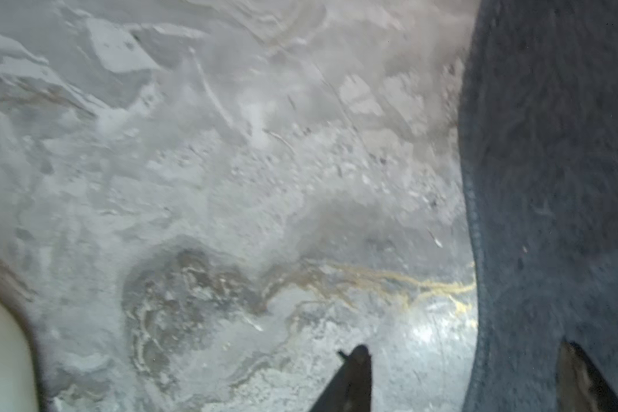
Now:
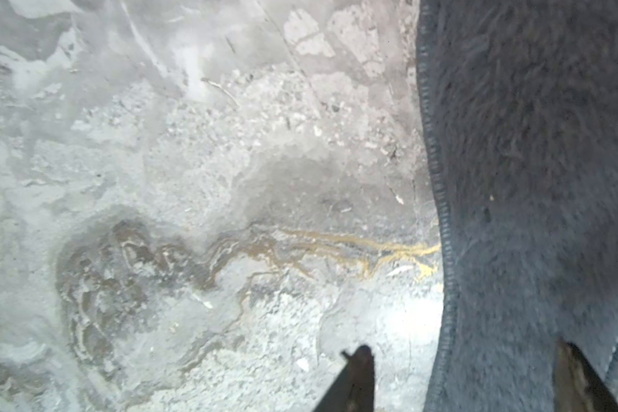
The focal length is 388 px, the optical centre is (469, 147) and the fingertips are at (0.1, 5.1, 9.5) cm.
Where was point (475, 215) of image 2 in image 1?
[509, 263]
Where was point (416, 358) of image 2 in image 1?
[450, 387]
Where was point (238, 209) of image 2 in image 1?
[290, 244]
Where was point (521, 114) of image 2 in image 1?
[553, 178]
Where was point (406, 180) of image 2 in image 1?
[444, 225]
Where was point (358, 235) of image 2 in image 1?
[399, 272]
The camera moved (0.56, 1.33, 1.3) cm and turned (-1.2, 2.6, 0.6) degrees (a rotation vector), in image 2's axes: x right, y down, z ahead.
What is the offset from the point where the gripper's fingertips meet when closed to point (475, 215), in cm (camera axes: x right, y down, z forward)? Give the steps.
In image 1: (509, 263)
Lens distortion: small, but non-square pixels can throw off triangulation
Depth ≈ 11.7 cm
Right of the camera ≈ 0.2 cm
Down from the camera ≈ 1.9 cm
Offset = (right, down, depth) - fingertips = (0.2, 1.9, 11.7) - (0.1, 5.1, 9.5) = (0.1, -3.2, 2.2) cm
If I closed now, would that point be between the fingertips? no
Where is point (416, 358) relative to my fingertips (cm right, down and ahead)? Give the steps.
In image 1: (450, 387)
Lens distortion: small
Without the rotation = (450, 387) rotated by (1.2, -2.6, -0.6) degrees = (435, 377)
Parallax in x = 435 - 416 = 19 px
Pixels from centre = 435 - 469 = -34 px
Depth = (focal length × move right - pixels from centre × move ahead) / parallax = (388 × 0.56 - (-34) × 1.3) / 19 = (217.28 - (-44.2)) / 19 = 261.48 / 19 = 13.8 cm
Right of the camera ≈ -1.9 cm
Down from the camera ≈ 7.1 cm
Offset = (right, down, depth) - fingertips = (-1.9, 7.1, 13.8) - (0.1, 5.1, 9.5) = (-2.0, 2.0, 4.3) cm
If I closed now, would that point be between the fingertips? no
